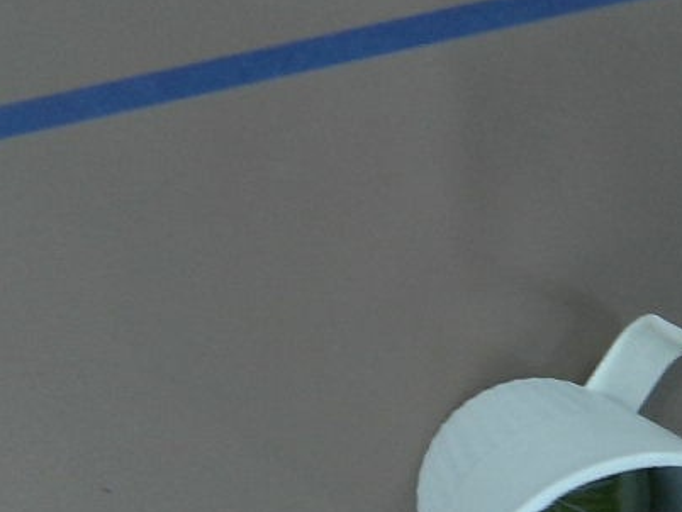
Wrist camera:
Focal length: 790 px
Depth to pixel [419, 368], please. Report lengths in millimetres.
258 millimetres
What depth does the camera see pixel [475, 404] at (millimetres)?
248 millimetres
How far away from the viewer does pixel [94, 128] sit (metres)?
0.255 metres
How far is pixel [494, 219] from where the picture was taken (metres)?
0.258 metres
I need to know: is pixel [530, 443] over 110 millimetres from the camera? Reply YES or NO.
YES
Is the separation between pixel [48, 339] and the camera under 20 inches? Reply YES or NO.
YES
